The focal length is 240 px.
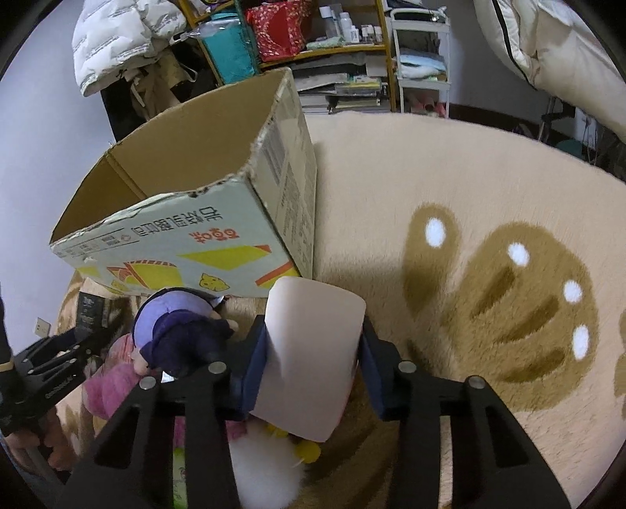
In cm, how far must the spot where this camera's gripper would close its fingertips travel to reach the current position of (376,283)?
6.1

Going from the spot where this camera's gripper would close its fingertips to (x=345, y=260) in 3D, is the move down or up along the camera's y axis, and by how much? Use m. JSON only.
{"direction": "up", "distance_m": 0.036}

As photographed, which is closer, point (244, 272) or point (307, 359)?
point (307, 359)

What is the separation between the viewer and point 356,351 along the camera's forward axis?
103mm

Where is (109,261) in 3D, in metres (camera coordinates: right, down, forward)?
(-0.153, 0.001, 0.135)

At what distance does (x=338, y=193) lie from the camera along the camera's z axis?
219 mm

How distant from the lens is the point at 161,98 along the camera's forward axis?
702 mm

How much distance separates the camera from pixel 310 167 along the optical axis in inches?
7.98

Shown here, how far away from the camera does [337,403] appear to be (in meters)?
0.098

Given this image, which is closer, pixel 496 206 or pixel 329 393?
pixel 329 393

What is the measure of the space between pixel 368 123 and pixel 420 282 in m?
0.235

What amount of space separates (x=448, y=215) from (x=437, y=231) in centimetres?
2.1

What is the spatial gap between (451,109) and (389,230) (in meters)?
1.191

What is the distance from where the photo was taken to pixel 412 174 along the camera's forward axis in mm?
212

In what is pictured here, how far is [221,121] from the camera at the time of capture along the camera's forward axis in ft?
0.615

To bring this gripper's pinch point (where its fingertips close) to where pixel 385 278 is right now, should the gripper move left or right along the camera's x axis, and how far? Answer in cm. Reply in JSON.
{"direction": "right", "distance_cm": 5.1}

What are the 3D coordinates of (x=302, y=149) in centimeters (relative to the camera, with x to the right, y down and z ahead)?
(-0.7, -8.4, 17.0)

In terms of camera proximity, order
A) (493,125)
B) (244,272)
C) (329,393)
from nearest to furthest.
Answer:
(329,393) → (244,272) → (493,125)

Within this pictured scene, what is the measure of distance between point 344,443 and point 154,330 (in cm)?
13.2

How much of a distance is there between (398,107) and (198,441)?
3.369 ft

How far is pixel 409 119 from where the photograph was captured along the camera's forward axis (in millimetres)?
272

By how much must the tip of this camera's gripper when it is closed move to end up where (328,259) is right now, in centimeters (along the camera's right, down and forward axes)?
(1.1, -3.7, 5.5)

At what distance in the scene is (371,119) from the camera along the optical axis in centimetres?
28.9

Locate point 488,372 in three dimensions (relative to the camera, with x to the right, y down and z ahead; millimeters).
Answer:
(114, 72, 112)

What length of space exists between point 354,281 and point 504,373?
0.424ft

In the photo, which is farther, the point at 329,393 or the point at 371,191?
the point at 371,191

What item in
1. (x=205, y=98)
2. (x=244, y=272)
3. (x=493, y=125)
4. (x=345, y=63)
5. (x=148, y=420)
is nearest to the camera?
(x=148, y=420)
